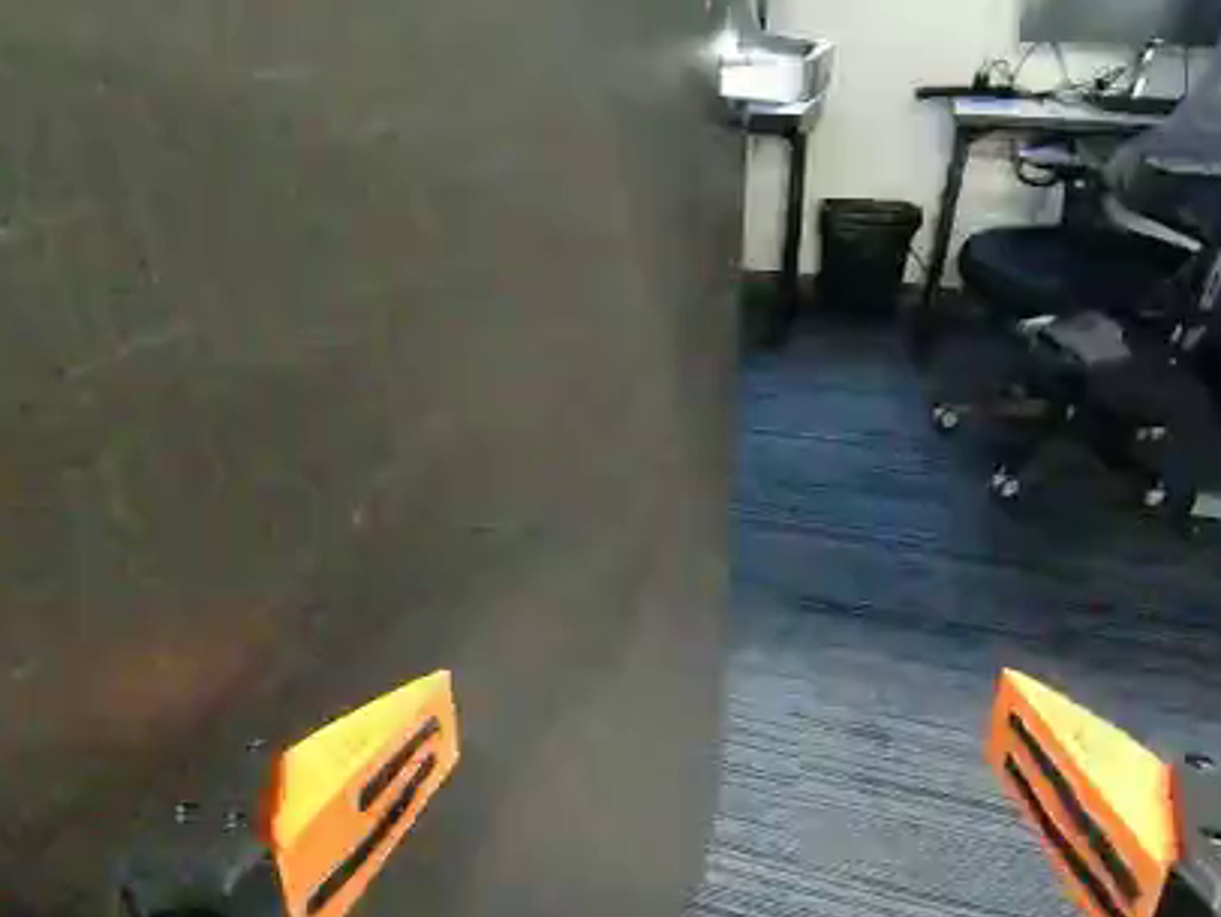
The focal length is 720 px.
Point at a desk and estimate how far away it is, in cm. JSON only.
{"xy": [1011, 118], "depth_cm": 209.9}
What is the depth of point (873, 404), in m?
2.238
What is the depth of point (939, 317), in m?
2.838
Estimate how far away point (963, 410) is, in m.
2.202
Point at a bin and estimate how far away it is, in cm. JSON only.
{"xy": [870, 254], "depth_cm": 265.1}
